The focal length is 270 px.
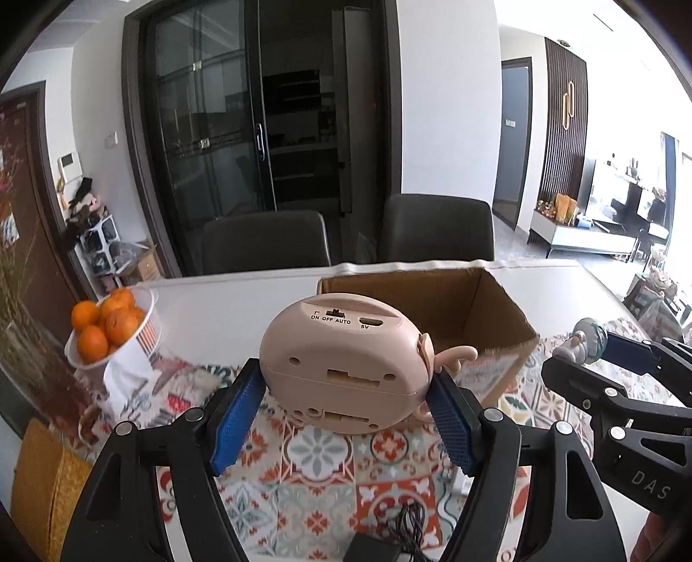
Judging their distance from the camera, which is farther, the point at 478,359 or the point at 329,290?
the point at 329,290

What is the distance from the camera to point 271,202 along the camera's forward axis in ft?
4.785

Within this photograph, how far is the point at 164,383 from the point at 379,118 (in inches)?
60.03

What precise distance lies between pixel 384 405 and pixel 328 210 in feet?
9.953

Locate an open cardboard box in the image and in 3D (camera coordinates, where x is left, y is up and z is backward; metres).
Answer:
[489,311], at (-0.204, -0.025, -0.332)

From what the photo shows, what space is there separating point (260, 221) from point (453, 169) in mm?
1144

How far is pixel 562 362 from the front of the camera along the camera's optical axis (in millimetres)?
98

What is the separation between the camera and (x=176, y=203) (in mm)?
1390

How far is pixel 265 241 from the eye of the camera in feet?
2.221

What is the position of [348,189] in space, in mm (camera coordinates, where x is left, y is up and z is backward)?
(-32, 657, -1584)

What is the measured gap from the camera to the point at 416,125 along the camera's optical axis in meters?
1.121

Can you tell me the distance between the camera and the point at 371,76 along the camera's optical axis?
1120mm

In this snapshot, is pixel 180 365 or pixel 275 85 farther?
pixel 275 85

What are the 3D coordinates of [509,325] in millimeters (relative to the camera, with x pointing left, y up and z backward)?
(-208, -39, -285)

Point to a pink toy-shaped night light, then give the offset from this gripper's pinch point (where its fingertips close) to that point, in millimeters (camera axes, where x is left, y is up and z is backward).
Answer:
(342, 368), offset (0, 10, 44)

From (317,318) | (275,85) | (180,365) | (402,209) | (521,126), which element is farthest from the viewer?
(521,126)

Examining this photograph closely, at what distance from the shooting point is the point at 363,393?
9.0cm

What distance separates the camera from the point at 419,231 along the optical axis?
79.1 centimetres

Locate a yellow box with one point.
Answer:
(43,489)

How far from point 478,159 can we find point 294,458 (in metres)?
1.590
